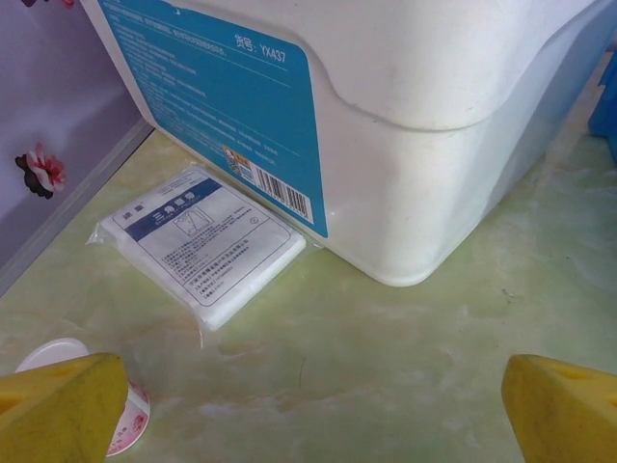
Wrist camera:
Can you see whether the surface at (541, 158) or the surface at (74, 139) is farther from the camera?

The surface at (74, 139)

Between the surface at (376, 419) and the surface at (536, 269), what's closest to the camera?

The surface at (376, 419)

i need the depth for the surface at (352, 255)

About 19.2 cm

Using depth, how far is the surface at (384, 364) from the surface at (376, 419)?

About 2.4 cm

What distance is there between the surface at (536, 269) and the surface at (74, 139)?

About 37.0 cm

